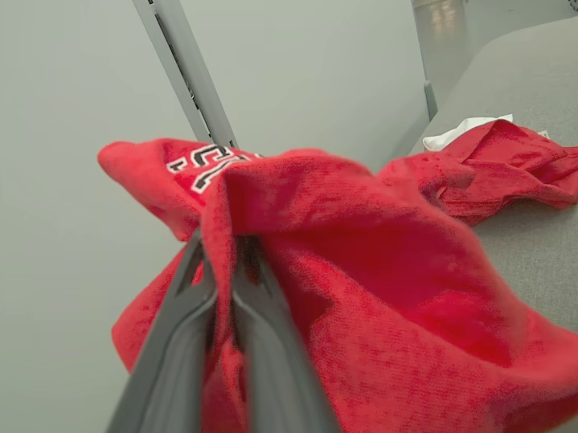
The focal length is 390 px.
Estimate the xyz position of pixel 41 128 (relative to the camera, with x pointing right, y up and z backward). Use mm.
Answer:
(-324, 121, -474)

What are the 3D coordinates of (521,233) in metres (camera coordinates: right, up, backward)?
(0.274, -0.021, -0.515)

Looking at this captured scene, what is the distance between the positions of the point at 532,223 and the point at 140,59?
22.89 inches

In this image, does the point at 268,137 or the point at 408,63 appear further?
the point at 408,63

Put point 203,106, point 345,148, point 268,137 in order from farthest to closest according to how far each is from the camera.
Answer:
point 345,148, point 268,137, point 203,106

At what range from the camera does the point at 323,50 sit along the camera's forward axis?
979 millimetres

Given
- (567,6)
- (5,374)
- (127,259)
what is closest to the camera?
(5,374)

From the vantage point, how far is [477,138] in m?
0.539

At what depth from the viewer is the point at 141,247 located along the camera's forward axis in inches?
23.95

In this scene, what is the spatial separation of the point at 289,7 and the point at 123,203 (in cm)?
57.4

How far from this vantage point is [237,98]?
766 millimetres

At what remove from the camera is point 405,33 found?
131.9cm

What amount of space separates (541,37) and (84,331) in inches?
48.64

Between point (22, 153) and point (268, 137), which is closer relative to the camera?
point (22, 153)

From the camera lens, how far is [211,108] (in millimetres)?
718

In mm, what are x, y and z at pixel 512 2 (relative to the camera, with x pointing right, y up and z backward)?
(1484, 1432, -2938)

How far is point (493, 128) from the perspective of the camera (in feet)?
1.774

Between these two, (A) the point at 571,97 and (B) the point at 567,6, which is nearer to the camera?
(A) the point at 571,97

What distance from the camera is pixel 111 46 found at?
548mm

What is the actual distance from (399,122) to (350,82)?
1.000ft

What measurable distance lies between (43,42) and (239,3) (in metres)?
0.396

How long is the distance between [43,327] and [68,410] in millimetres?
141

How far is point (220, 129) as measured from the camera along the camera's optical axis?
0.737 meters
